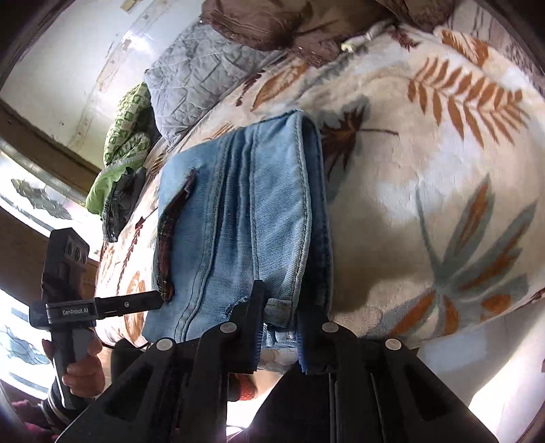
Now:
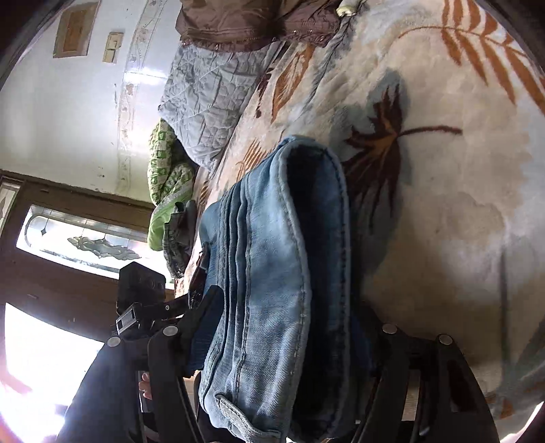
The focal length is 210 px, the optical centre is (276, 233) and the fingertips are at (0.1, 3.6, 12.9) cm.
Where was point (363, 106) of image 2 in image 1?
[337, 112]
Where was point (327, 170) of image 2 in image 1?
[312, 138]
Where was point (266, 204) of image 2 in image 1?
[275, 141]
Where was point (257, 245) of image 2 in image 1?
[261, 170]
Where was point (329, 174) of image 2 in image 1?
[312, 141]
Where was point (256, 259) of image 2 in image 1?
[260, 180]
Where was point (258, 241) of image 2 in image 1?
[262, 167]
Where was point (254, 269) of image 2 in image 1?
[258, 188]
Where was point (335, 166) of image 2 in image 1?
[317, 137]
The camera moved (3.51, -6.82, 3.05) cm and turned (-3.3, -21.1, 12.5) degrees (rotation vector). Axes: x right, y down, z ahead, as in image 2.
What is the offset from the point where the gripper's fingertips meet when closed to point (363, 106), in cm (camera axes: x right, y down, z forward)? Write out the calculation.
Match in image 1: (337, 112)
Lens distortion: too large to triangulate
Estimated depth ≈ 13.1 cm
Right of the camera ≈ 6.8 cm
Down from the camera ≈ -9.9 cm
From the fingertips = (right, down, depth) - fingertips = (6.8, -9.9, 13.1) - (0.1, 3.6, 12.9) = (6.7, -13.5, 0.2) cm
Between the fingers? no
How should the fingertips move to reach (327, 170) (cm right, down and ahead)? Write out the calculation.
Match in image 1: (312, 138)
Lens distortion: too large to triangulate
Estimated depth ≈ 11.1 cm
Right of the camera ≈ 2.8 cm
Down from the camera ≈ -3.5 cm
From the fingertips = (right, down, depth) - fingertips = (2.8, -3.5, 11.1) - (0.1, 3.6, 12.9) = (2.7, -7.1, -1.8) cm
Between the fingers? no
